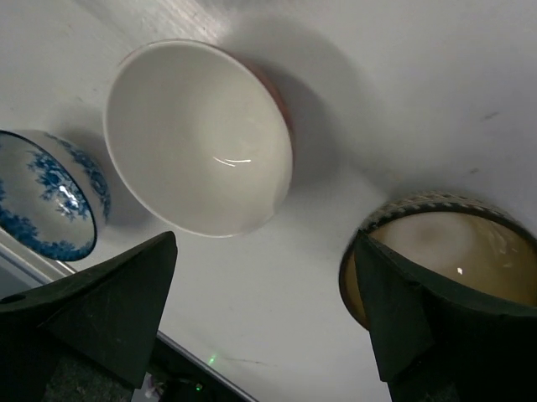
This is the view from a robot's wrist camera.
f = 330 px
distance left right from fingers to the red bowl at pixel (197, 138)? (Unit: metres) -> 0.054m left.
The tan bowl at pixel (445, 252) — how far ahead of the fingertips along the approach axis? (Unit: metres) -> 0.033m.
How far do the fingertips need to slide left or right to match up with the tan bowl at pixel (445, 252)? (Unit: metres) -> 0.119m right.
